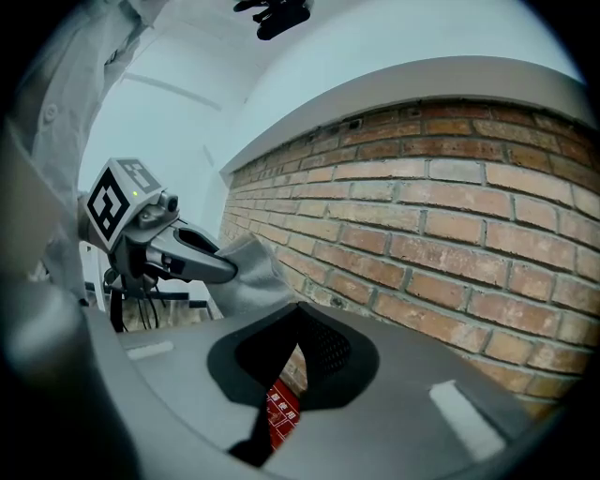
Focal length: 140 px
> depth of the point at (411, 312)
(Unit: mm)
About 208 mm
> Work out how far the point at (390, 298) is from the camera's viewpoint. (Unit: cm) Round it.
About 24 cm
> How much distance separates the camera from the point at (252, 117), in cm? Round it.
About 71 cm
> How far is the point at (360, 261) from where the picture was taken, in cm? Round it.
About 30 cm
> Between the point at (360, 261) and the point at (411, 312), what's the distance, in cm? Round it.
About 15 cm
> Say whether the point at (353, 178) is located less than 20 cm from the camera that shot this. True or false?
False
